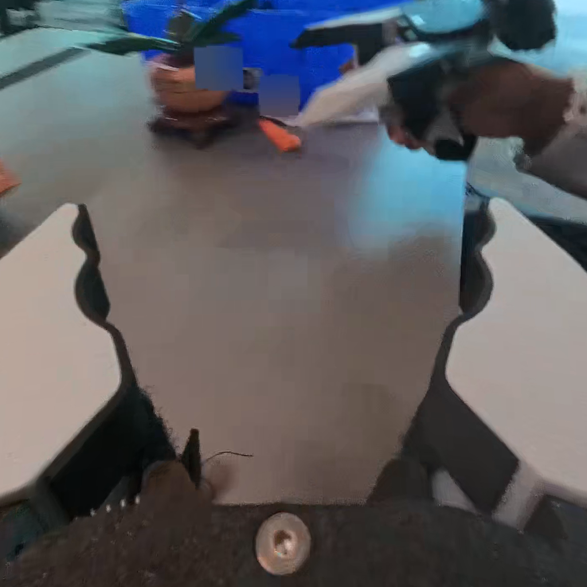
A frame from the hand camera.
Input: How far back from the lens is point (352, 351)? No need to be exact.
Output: Around 26 cm
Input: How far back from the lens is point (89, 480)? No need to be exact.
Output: Around 7 cm
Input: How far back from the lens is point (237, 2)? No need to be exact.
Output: Around 36 cm
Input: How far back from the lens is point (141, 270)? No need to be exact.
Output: Around 31 cm
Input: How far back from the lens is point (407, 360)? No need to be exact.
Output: Around 26 cm
